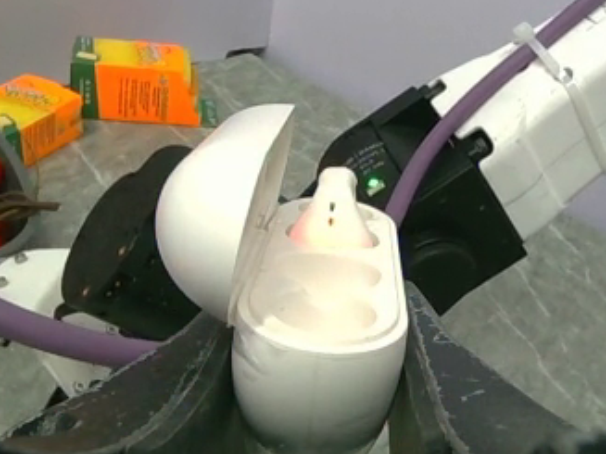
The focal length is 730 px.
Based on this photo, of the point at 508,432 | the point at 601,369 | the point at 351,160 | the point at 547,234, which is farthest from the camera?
the point at 547,234

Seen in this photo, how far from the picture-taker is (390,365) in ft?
0.345

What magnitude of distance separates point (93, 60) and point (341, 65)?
1.169 feet

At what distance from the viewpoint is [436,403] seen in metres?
0.083

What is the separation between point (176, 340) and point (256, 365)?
1.3cm

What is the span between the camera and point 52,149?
0.743 meters

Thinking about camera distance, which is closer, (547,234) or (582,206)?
(547,234)

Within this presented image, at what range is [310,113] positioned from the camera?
2.994ft

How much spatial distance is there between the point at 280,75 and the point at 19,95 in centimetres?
37.2

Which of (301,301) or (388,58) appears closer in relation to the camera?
(301,301)

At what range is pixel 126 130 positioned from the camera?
80.6 centimetres

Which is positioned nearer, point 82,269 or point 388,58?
point 82,269

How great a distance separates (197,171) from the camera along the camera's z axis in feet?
0.329

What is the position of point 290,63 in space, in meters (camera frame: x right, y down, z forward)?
(-0.018, -0.241, 1.069)

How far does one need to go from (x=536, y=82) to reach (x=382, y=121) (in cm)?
6.5

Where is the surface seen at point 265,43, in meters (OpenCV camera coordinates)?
(-0.054, -0.274, 1.083)

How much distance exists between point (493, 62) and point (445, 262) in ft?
0.287

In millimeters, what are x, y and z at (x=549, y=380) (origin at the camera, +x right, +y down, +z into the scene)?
(201, 126, 581)

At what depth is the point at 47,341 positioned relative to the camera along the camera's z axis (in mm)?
148

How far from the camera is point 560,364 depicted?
60.0 cm

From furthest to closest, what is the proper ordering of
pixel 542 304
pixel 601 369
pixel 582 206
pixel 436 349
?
1. pixel 582 206
2. pixel 542 304
3. pixel 601 369
4. pixel 436 349

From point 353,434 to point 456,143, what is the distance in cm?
18.0

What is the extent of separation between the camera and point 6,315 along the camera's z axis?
142 millimetres
